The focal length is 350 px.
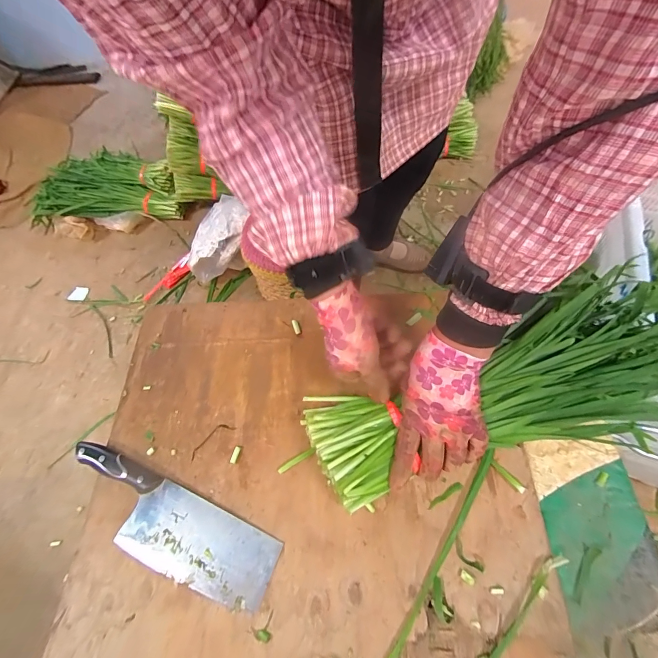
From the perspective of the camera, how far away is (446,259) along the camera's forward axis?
1.132 ft

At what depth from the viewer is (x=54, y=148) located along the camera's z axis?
149.5 cm

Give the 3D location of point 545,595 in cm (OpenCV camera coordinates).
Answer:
(21.3, 26.2, 34.2)

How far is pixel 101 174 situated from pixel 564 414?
1.518m

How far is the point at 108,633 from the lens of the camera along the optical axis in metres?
0.358

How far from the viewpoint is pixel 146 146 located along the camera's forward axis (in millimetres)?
1504

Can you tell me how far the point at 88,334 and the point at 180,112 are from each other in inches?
27.90

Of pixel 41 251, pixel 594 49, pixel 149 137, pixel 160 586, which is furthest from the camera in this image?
pixel 149 137

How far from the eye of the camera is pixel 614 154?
0.654 feet

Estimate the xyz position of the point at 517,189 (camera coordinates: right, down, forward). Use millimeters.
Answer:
(135, -100, 249)

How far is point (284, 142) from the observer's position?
283 millimetres

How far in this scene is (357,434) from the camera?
37.7 cm

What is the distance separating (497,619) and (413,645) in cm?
8.6

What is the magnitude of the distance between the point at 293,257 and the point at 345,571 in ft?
1.084

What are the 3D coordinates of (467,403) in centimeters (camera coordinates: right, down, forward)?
(14.5, 7.8, 36.3)

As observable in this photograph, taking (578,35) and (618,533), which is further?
(618,533)

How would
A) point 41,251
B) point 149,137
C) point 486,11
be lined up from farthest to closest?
point 149,137 → point 41,251 → point 486,11

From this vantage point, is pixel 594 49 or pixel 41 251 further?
pixel 41 251

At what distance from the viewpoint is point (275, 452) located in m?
0.435

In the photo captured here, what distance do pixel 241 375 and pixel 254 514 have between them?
0.572 feet

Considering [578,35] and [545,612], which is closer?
[578,35]

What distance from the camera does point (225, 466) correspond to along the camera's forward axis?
429 millimetres

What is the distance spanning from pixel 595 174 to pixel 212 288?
37.92 inches
